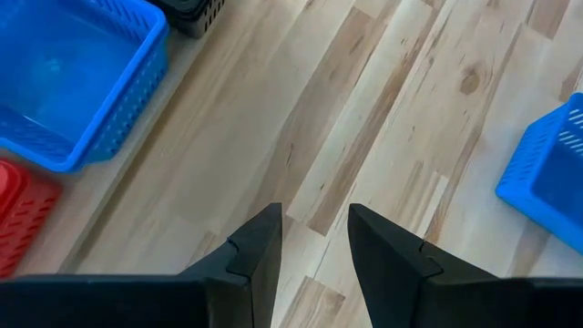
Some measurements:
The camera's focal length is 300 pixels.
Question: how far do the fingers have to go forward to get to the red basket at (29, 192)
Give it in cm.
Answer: Approx. 6.2 cm.

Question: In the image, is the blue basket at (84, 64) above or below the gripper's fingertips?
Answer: Above.

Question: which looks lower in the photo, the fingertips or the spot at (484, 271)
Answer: The spot at (484, 271).

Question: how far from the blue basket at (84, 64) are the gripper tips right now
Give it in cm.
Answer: Approx. 24.1 cm.

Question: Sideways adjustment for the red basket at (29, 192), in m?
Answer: 0.169 m left.

